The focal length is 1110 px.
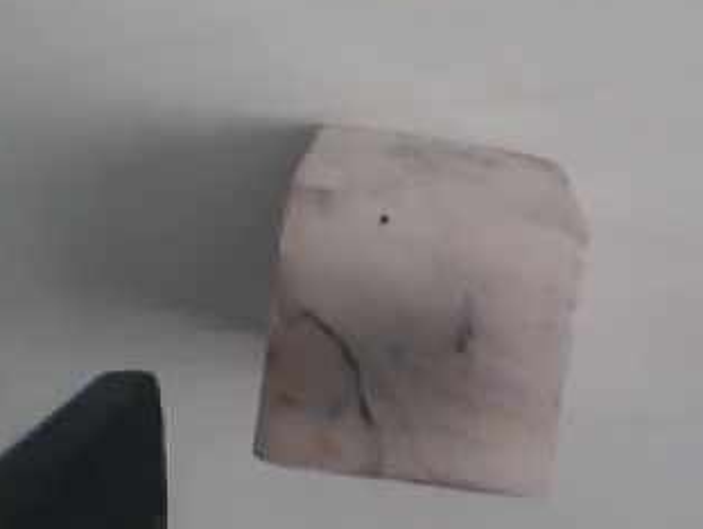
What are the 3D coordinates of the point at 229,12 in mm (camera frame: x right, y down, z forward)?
(-20, -41, 179)

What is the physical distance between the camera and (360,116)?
0.18 m

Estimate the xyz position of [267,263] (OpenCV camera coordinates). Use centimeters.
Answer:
(-1.4, 0.0, 19.2)

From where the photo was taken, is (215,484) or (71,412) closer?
(71,412)

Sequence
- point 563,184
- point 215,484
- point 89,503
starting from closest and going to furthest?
point 89,503
point 563,184
point 215,484

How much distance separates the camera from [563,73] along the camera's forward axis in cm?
17.8

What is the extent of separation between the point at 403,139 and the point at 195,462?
2.75 inches

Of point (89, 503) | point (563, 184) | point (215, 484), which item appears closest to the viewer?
point (89, 503)

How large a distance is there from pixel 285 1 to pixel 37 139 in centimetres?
4.7

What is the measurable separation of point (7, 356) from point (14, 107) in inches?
1.72

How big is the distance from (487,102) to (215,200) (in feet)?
0.16

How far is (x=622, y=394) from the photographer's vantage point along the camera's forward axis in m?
0.20

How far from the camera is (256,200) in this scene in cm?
18.9

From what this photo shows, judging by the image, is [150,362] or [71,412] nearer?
[71,412]

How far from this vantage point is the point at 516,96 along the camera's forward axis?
180 mm

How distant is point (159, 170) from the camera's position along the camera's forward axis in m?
0.19

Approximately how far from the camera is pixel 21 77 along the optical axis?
0.18 m

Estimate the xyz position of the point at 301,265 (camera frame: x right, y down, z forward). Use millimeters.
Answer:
(-6, 0, 145)

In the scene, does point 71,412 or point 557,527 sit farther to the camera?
point 557,527

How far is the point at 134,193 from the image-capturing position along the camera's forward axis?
190 millimetres

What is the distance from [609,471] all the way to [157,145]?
9.7 cm

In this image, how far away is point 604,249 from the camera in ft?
0.61

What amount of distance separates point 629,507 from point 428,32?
0.09 metres
